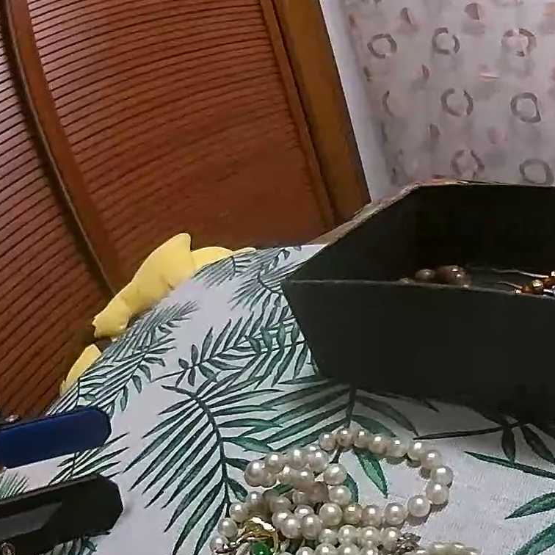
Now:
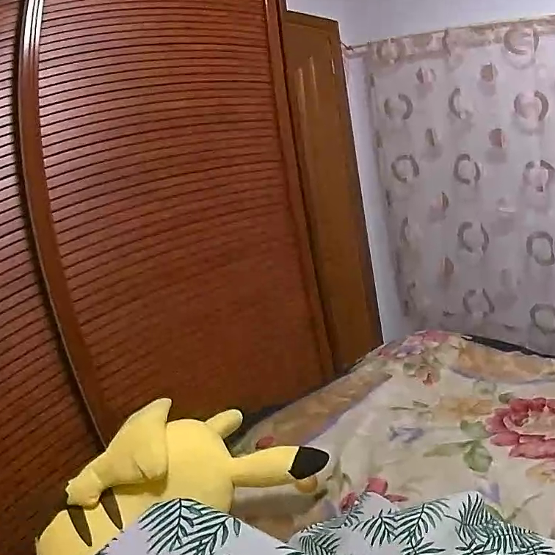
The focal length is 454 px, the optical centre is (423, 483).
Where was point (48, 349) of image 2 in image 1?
[57, 223]
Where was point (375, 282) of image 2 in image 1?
[360, 154]
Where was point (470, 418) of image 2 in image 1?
hidden
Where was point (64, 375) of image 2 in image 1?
[75, 245]
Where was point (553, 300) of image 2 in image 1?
[543, 155]
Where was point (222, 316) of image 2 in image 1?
[224, 176]
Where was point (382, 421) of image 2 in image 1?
hidden
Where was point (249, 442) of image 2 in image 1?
hidden
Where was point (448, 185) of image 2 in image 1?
[428, 57]
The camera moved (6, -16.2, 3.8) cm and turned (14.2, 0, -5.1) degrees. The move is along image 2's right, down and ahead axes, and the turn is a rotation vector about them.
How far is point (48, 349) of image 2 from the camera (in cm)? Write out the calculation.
Same point in image 1: (57, 223)
Lens distortion: too large to triangulate
Depth by eye ≈ 64.8 cm
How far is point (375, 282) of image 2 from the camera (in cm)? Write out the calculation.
Same point in image 1: (360, 154)
Lens distortion: too large to triangulate
Depth by eye ≈ 221.7 cm
